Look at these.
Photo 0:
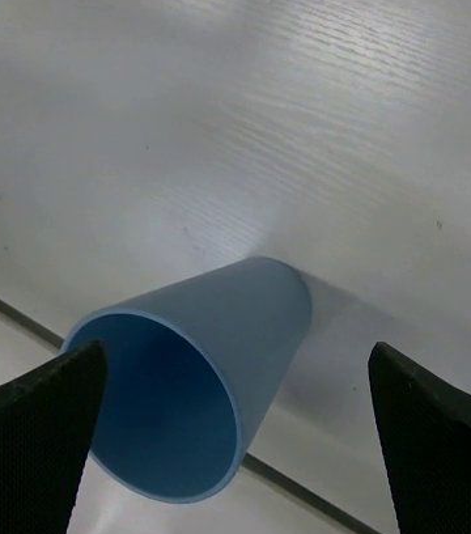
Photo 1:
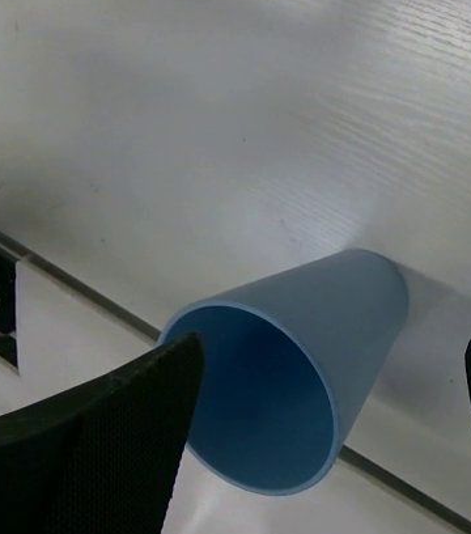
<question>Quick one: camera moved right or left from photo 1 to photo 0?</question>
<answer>right</answer>
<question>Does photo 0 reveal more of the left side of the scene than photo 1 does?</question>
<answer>no</answer>
